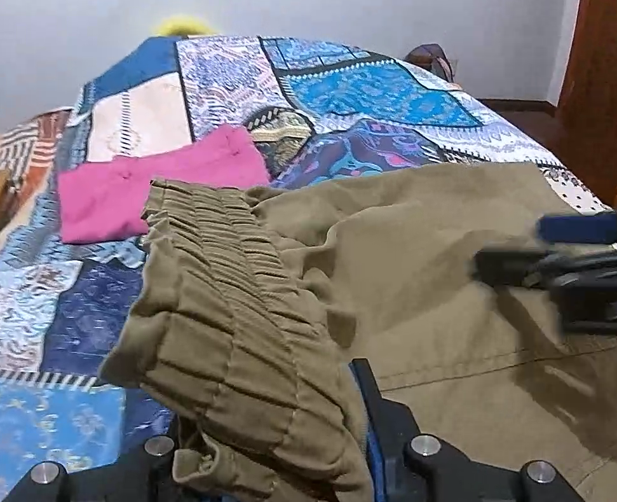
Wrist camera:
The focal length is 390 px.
the point at x=38, y=34 z distance from camera: 102.6 cm
the point at x=0, y=314 z distance from camera: 26.4 cm
the point at x=577, y=389 z distance from camera: 14.4 cm
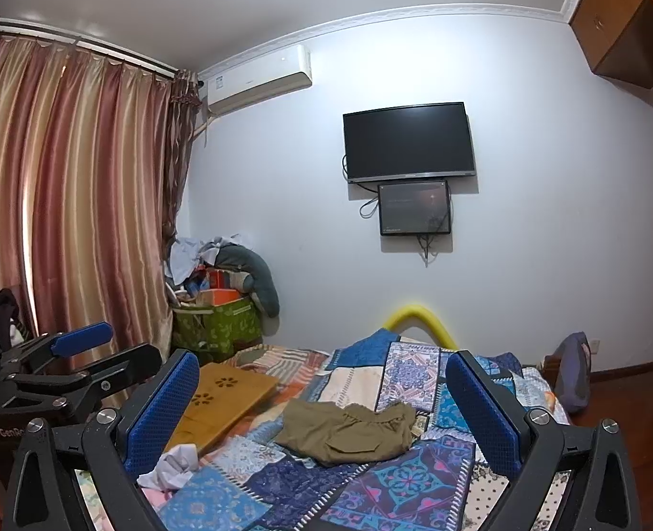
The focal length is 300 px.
the point at x=382, y=486 z distance from camera: 37.5 cm
the point at x=159, y=155 z distance from camera: 183.7 cm
the point at x=561, y=291 z distance from camera: 130.3 cm
